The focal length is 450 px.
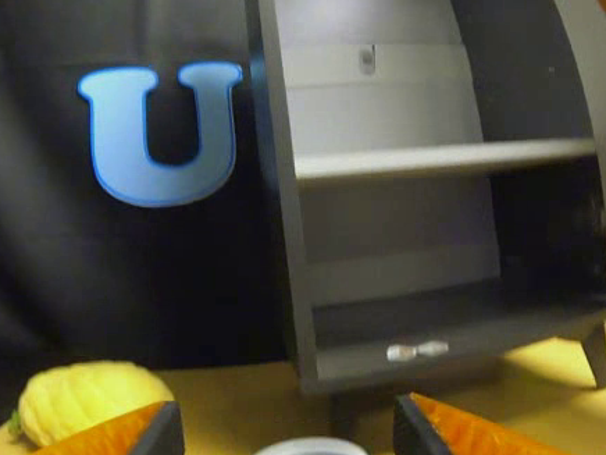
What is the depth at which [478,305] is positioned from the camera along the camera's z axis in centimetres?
53.1

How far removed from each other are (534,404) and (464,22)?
26.86 inches

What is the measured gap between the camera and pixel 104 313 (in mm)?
753

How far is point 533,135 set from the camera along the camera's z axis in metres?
0.559

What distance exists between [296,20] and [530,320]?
2.044ft

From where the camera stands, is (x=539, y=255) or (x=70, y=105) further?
(x=70, y=105)

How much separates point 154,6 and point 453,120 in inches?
25.54

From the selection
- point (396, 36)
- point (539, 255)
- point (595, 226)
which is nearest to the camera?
point (595, 226)

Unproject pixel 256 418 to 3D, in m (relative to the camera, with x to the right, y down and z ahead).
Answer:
(-0.062, 0.308, 0.578)

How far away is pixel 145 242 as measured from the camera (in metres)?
0.770

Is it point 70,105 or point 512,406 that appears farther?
point 70,105

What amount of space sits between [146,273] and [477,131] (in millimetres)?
649

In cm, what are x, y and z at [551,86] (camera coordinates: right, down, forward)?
(33.0, -20.1, 49.3)

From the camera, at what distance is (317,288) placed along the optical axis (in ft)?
2.097

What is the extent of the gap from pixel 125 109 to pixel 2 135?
26.3 cm

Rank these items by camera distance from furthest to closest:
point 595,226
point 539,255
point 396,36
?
point 396,36 → point 539,255 → point 595,226

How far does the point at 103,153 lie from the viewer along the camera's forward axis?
75.1 cm

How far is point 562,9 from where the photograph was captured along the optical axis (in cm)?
41.5

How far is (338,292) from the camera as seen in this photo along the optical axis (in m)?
0.641

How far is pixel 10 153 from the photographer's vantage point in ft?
2.322

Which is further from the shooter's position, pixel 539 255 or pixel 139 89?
pixel 139 89

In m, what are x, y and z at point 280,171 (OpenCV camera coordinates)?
(-0.019, -0.052, 0.362)

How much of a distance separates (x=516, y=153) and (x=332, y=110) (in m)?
0.356
